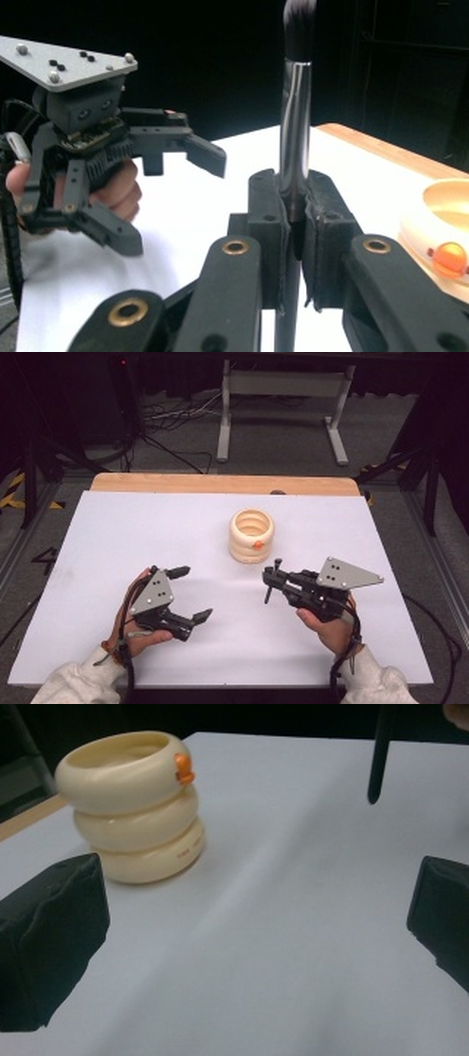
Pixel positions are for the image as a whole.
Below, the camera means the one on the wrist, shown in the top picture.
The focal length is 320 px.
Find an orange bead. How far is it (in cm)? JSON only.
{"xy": [452, 258], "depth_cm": 19.1}
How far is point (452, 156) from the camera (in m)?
1.510
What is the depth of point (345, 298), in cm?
7.7
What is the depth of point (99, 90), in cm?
22.9
